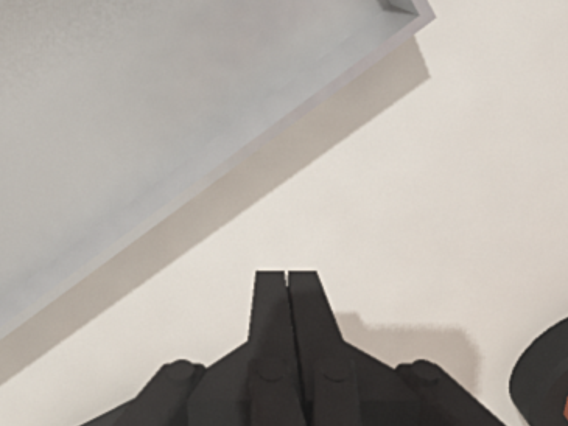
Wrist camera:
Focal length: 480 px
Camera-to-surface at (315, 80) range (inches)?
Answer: Around 6.2 in.
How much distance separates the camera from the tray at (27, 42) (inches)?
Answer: The depth is 5.7 in.
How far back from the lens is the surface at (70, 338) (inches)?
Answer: I'd estimate 8.5 in.
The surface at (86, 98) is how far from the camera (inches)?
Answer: 6.2 in from the camera.
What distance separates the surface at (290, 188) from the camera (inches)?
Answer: The depth is 7.8 in.
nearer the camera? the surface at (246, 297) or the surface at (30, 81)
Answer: The surface at (30, 81) is nearer the lens.
